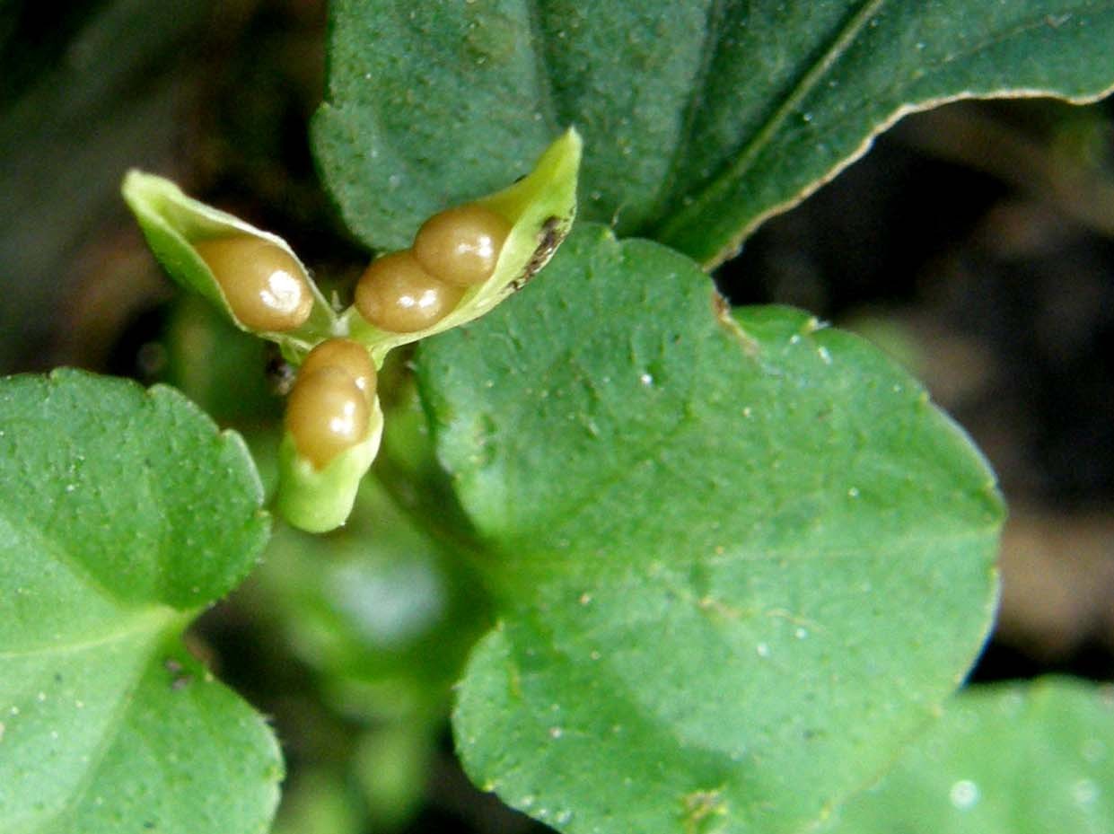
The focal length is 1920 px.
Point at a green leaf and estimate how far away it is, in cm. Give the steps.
Location: (698, 550)
Opposite edges: (551, 265), (832, 804)
Size in the image = sqrt((832 - 551)^2 + (804 - 265)^2) = 608 px
Real size: about 1.5 cm
Depth = focal length * real size / size in the image = 1920 * 1.5 / 608 = 4.7 cm
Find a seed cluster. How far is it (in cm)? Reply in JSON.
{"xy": [433, 269], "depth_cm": 3.9}
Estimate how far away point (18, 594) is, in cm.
4.4
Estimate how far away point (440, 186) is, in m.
0.047
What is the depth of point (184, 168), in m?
0.061
